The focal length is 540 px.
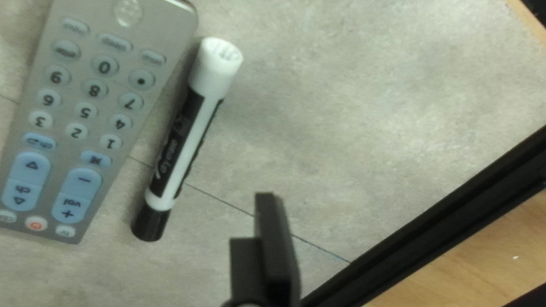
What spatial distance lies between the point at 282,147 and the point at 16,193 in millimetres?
130

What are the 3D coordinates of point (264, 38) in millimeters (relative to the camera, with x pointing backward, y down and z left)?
(-235, -49, 4)

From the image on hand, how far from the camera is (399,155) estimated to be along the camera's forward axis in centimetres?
29.2

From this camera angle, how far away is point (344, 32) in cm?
23.9

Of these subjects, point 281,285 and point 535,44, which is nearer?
point 281,285

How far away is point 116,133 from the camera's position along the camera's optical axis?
0.225 m

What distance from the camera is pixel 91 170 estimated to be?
239mm

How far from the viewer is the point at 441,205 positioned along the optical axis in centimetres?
31.9

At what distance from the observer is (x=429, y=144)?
0.289m

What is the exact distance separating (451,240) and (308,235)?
83 mm

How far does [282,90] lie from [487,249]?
0.648 feet

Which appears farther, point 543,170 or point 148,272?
point 148,272

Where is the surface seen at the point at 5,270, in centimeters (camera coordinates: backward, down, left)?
(-31.2, 7.1, 16.2)

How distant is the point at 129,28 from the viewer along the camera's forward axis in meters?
0.192

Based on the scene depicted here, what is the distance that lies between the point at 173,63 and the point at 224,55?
2.5cm

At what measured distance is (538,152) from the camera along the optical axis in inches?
11.32

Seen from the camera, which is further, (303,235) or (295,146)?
(303,235)

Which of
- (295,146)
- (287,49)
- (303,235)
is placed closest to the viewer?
(287,49)

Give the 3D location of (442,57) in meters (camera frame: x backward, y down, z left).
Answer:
(-0.254, -0.043, -0.076)

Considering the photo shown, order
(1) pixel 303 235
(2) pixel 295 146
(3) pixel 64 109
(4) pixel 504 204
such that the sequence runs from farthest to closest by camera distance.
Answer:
(1) pixel 303 235 → (4) pixel 504 204 → (2) pixel 295 146 → (3) pixel 64 109

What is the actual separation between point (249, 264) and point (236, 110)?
5.54 inches

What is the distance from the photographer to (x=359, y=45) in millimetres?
243

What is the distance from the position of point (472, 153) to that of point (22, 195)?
0.758 ft
